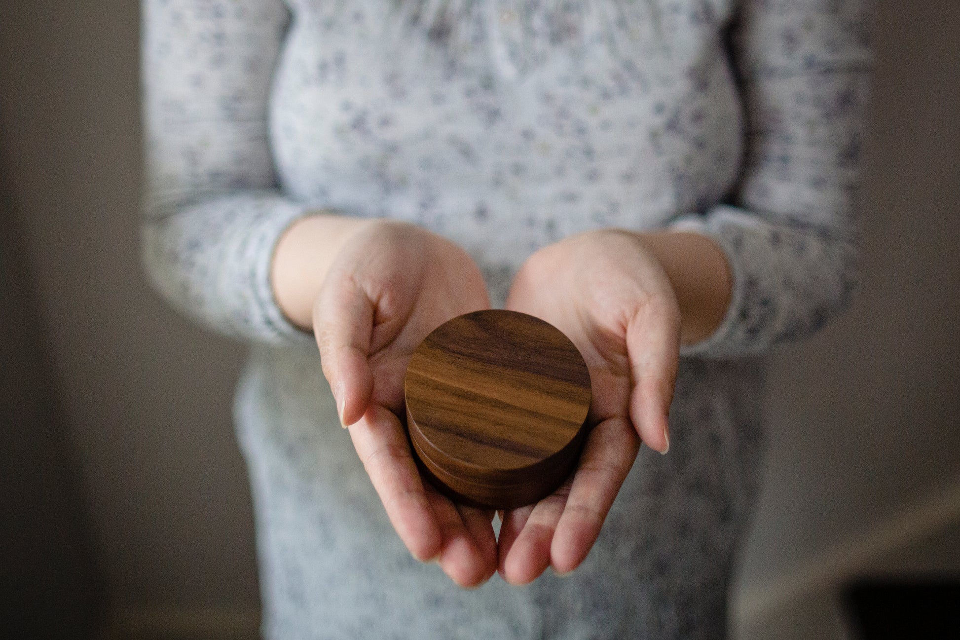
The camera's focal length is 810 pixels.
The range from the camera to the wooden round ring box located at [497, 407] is 32.0 cm.
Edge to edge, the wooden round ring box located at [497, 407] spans 7.8 cm.
